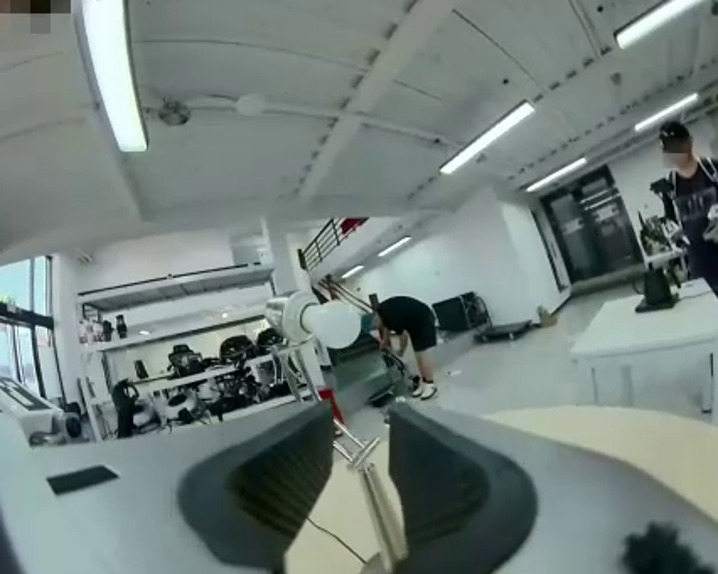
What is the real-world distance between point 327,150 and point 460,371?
3301mm

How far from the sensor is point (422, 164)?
3.343 m

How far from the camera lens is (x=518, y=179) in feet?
14.697

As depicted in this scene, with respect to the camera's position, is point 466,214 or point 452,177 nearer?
point 452,177

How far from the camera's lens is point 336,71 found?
5.192 feet

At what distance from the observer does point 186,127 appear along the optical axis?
1603 mm

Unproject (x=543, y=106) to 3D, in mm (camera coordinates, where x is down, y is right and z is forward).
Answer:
(-2284, 2344, 2333)

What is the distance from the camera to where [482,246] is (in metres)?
4.605

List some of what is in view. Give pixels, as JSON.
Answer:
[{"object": "lamp stem", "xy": [369, 494]}]

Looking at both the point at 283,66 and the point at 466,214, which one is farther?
the point at 466,214

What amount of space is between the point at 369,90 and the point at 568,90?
2591 mm

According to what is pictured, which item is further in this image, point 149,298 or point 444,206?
point 444,206

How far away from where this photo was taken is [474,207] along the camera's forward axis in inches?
181.48

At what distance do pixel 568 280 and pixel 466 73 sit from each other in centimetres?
508.9

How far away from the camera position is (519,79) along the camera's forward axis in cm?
188.1

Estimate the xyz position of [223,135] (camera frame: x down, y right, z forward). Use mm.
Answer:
(-1319, -1200, 1862)

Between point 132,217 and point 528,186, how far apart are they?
626.0 cm

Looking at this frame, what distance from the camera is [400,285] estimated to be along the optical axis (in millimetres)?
5954
